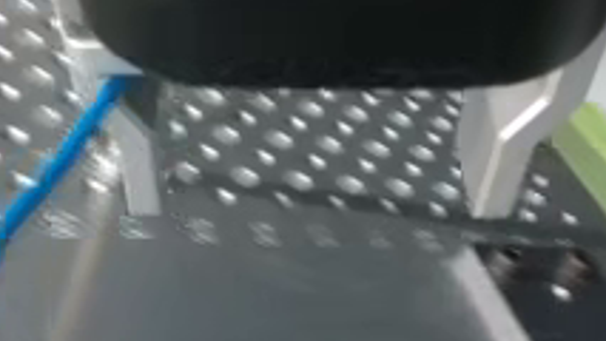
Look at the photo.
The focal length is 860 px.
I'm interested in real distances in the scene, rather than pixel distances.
From pixel (172, 285), how far is pixel (339, 331)?
=> approx 48 mm
From where the camera is, is pixel (598, 83) the more distant one compared to pixel (103, 220)? Reply YES or NO.
=> YES.
Depth reading at pixel (339, 331)?
=> Approximately 236 mm.
How far does pixel (402, 336) lie from the point of view of this shot?
=> About 244 mm.
Given 300 mm, is pixel (277, 285) nearer the camera than that? Reply YES or NO.
=> YES.
what is distance of pixel (578, 336) to the camera
=> Approximately 269 mm.
